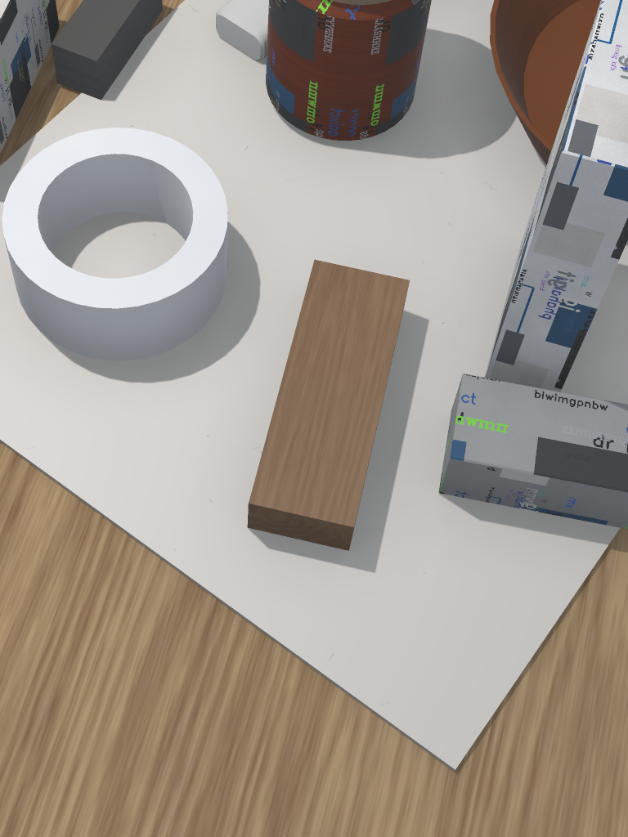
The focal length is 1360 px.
**What depth does the camera see the spot at (57, 181) at?**
26.8 inches.

**what is distance of the spot at (203, 233) to the camera**
26.2 inches.

**Estimate how far from the lens the block @ (328, 406) is.**
25.5 inches.

